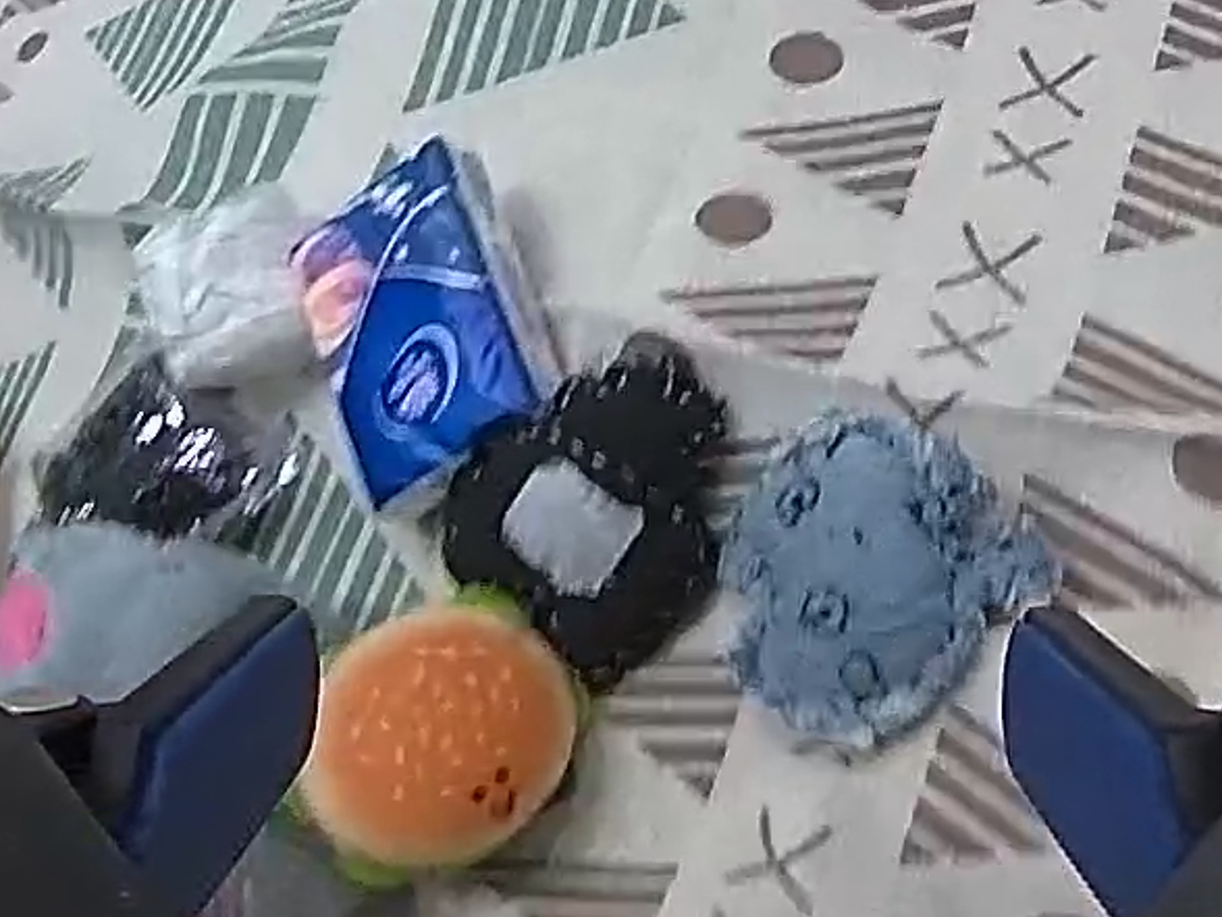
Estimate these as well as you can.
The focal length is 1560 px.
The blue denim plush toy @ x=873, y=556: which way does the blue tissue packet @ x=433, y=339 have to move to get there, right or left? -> right
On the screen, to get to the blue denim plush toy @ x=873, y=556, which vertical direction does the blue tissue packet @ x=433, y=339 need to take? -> down
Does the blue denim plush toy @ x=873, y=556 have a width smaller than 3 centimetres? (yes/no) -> No.
